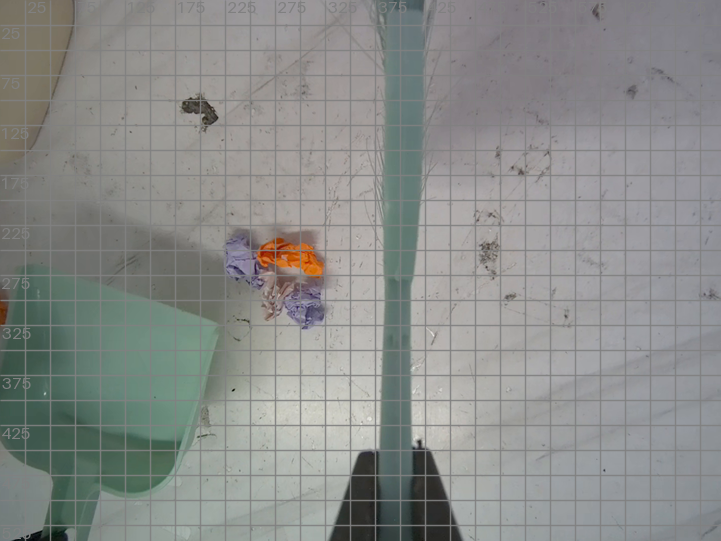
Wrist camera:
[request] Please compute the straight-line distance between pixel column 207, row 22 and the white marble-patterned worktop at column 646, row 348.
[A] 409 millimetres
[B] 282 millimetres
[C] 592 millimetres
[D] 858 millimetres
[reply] A
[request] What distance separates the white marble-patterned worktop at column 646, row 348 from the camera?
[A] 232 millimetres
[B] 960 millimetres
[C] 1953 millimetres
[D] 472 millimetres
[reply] A
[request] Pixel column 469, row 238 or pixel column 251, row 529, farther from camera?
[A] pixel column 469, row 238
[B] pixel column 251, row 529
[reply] B
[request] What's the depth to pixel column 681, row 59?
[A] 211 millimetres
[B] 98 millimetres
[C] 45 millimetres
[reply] A
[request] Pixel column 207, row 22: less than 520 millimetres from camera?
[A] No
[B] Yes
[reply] B
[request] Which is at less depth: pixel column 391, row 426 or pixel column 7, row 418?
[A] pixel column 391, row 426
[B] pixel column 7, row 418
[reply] A
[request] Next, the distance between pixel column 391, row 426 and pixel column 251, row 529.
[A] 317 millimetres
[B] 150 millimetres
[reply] A
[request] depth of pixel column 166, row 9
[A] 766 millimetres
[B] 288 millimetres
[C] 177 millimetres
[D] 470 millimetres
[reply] B
